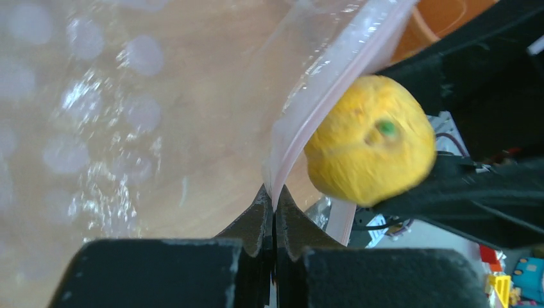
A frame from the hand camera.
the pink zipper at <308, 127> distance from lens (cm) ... 11
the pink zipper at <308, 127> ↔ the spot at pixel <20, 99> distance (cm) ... 27
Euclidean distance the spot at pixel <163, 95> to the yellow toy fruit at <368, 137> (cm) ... 26
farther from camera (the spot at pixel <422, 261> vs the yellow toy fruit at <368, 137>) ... yellow toy fruit at <368, 137>
